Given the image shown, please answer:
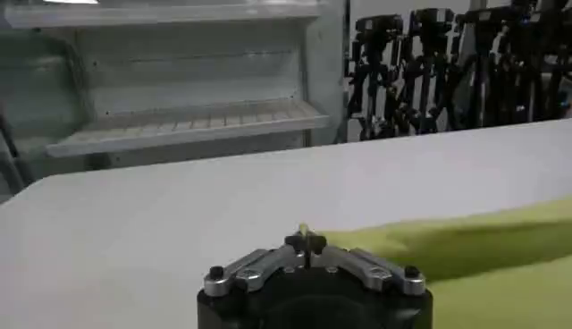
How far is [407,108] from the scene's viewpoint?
48.59 inches

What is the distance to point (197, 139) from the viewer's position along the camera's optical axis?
3.169 feet

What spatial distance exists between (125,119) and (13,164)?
1.340 ft

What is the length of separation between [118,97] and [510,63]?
164.0 centimetres

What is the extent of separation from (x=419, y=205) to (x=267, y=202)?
19.3 cm

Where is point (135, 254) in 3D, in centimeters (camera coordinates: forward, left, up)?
(30.6, 15.8, -9.0)

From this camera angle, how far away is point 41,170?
871mm

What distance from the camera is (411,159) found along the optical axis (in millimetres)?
502

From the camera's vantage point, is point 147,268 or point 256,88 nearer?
point 147,268

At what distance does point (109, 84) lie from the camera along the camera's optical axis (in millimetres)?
1175

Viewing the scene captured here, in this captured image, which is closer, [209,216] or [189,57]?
[209,216]

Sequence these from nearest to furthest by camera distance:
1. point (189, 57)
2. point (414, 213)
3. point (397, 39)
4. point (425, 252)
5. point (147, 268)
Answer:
point (425, 252)
point (147, 268)
point (414, 213)
point (397, 39)
point (189, 57)

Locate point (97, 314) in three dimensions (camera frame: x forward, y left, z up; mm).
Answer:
(238, 154, -119)

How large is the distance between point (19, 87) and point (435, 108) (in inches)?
62.90

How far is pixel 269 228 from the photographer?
1.109ft

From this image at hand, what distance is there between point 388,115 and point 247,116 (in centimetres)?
53.2

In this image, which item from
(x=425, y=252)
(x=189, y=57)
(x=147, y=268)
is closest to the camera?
(x=425, y=252)

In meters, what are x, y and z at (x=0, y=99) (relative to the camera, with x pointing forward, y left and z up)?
(0.755, 0.735, 0.176)

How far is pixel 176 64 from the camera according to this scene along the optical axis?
1.20 m

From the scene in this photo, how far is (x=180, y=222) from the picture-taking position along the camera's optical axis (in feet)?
1.18

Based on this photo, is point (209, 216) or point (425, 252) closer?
point (425, 252)

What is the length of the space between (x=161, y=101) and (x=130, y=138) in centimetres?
36.7

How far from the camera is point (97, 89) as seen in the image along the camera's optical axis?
1.17 m
